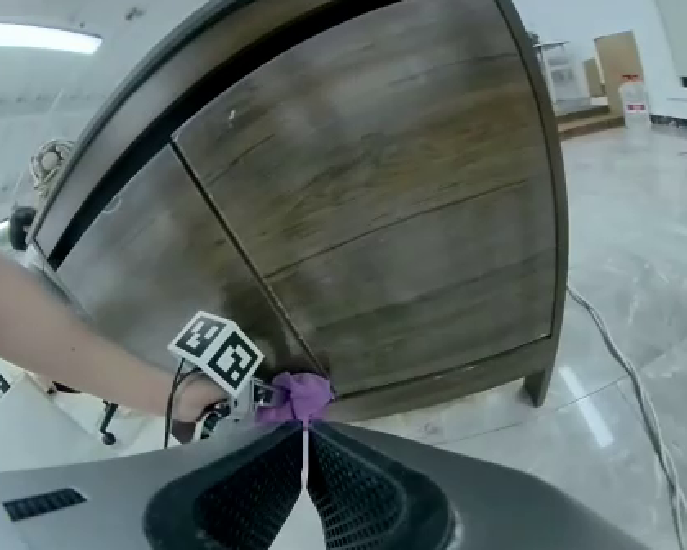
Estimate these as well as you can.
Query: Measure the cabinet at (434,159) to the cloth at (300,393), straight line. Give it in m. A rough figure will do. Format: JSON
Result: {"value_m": 0.35}
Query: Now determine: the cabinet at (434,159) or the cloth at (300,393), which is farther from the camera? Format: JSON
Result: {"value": "cloth"}
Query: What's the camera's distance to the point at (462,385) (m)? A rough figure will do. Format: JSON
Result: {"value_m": 0.37}
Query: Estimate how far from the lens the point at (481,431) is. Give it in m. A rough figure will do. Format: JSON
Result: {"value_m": 0.44}
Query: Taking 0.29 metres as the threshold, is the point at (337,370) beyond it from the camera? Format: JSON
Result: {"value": true}
